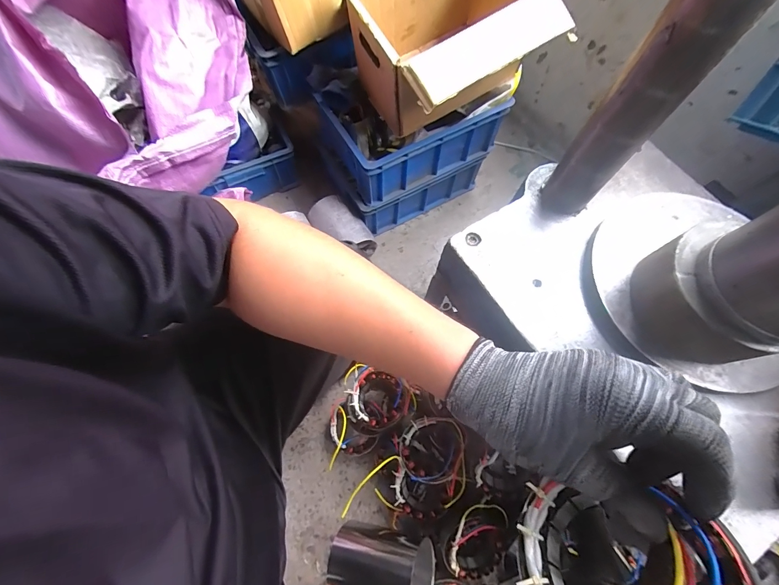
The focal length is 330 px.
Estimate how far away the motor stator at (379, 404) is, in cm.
69.5
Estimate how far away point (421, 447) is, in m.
0.631
